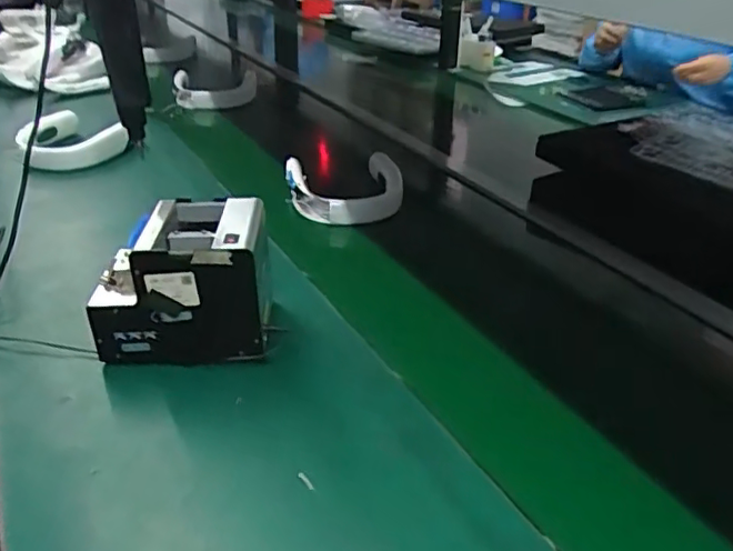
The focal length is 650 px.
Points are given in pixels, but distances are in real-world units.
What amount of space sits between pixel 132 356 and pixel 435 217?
2.601 ft

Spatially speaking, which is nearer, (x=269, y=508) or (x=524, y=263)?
(x=269, y=508)

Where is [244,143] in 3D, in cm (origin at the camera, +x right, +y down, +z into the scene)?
(-26.8, -29.0, 142.8)

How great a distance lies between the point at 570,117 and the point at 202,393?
4.228 ft

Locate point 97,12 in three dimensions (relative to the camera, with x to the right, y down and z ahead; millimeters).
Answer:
(-322, -314, 773)

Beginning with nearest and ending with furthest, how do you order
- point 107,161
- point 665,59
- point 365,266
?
point 365,266, point 107,161, point 665,59

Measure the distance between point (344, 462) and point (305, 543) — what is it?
89mm

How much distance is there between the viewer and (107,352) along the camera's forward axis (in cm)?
72.3

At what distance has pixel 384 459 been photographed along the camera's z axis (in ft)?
2.005

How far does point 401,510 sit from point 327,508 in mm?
66

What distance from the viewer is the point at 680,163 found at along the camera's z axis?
3.565 ft

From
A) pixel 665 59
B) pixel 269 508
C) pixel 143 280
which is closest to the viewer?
pixel 269 508

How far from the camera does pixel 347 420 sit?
2.168 ft

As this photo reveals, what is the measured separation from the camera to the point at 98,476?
0.598 m

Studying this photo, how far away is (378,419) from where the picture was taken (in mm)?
658

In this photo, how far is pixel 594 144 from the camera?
1138mm

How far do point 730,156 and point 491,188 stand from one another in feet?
1.374

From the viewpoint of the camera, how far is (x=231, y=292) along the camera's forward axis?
684 millimetres

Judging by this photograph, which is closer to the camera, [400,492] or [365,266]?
[400,492]

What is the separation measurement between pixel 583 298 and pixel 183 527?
0.957m

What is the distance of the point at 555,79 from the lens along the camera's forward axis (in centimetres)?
196.5

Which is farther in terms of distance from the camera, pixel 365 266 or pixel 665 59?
pixel 665 59

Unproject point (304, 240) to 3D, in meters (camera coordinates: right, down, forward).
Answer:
(-0.106, -0.060, 1.112)
